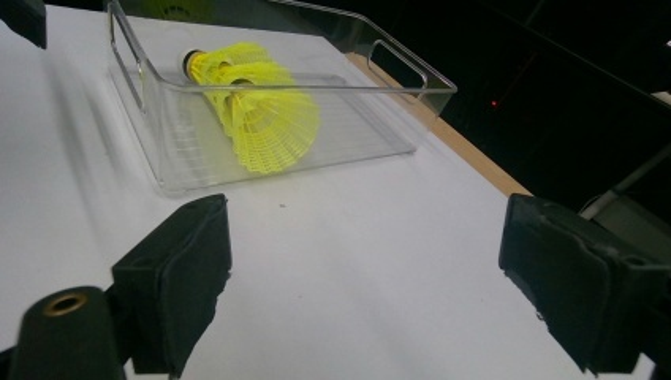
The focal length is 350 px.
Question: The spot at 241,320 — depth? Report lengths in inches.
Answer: 6.9 inches

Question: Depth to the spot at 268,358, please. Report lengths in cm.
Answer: 16.6 centimeters

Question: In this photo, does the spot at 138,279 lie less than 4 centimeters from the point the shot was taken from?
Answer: no

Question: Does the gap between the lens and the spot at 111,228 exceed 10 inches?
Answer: no

